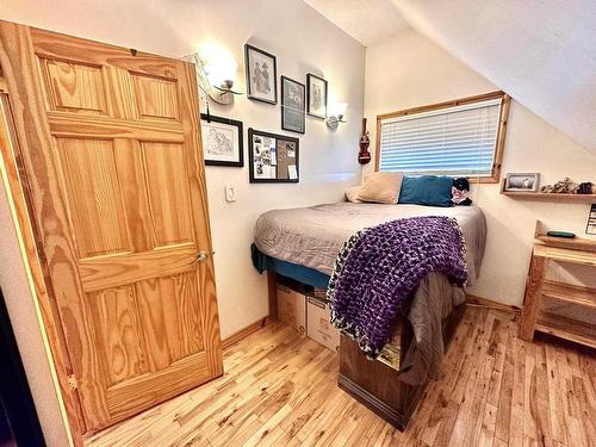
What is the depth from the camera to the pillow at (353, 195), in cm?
276.0
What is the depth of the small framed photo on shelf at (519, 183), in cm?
208.2
